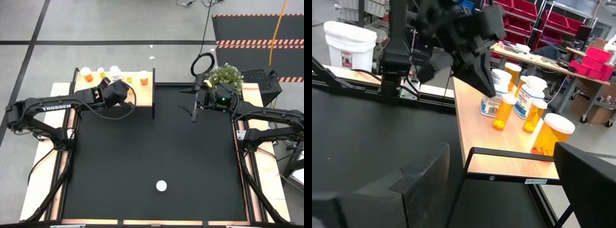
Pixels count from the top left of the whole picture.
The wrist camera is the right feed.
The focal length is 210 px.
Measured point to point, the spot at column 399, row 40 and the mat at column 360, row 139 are 28.0 centimetres apart.
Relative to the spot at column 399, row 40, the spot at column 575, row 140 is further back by 199.1 centimetres.
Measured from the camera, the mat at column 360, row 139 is 46.7 centimetres away.
